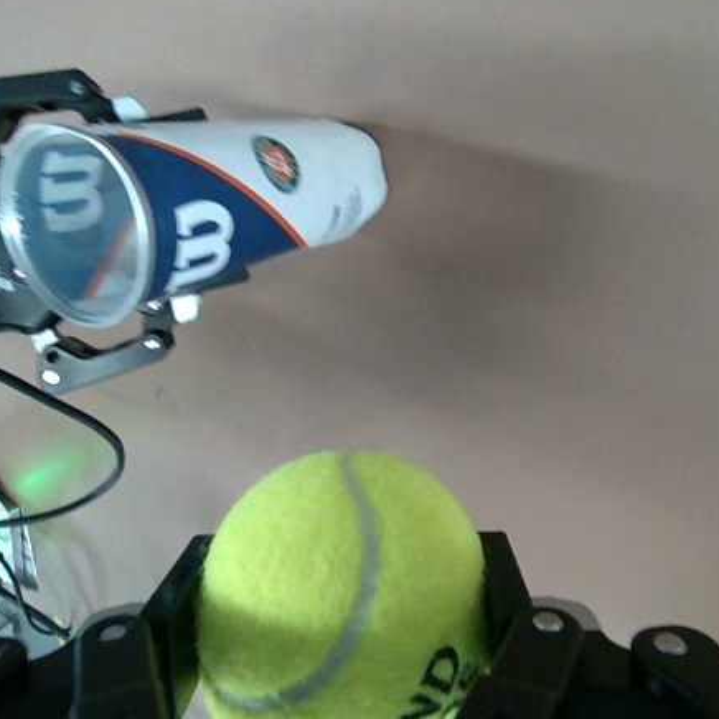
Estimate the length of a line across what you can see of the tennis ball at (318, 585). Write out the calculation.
Actual size ≈ 5.5 cm
Endpoints: (202, 585), (482, 585)
Apparent size = 482 - 202 = 280 px
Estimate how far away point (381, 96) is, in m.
0.381
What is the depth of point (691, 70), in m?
0.299
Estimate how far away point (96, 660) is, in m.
0.103
